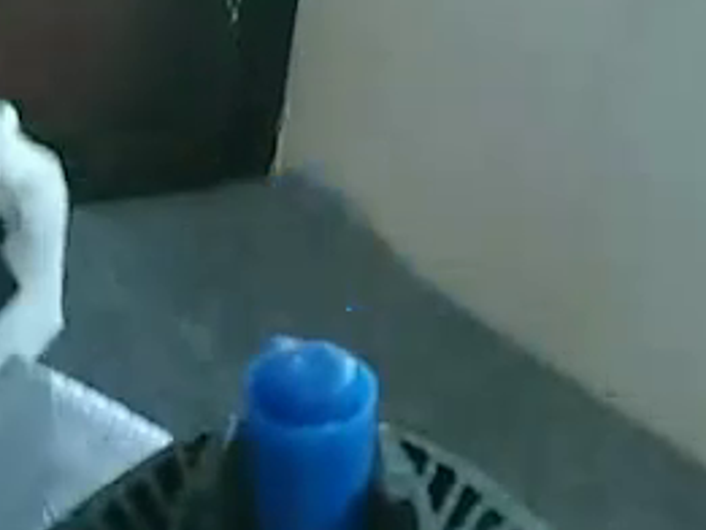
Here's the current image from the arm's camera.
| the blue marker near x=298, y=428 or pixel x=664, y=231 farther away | Pixel x=664, y=231 |
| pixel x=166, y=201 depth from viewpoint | 70.3 cm |
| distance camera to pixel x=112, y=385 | 52.4 cm |
